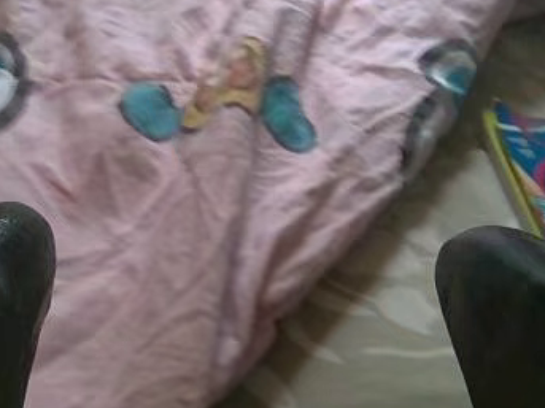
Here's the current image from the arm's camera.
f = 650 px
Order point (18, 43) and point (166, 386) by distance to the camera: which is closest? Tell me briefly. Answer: Pretty sure it's point (166, 386).
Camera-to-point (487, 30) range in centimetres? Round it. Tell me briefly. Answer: Somewhere near 45 cm.
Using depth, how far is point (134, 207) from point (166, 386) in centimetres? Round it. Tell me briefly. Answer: Estimated: 11 cm.
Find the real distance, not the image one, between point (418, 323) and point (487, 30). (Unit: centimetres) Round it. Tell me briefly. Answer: Straight line: 23 cm.
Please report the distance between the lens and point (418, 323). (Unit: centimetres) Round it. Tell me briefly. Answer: Roughly 32 cm.
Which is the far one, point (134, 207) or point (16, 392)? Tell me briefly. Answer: Point (134, 207) lies farther out.
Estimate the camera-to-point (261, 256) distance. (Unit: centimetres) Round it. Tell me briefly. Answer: It's roughly 29 cm from the lens.
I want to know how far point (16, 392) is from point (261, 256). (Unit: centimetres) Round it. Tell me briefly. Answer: Somewhere around 21 cm.
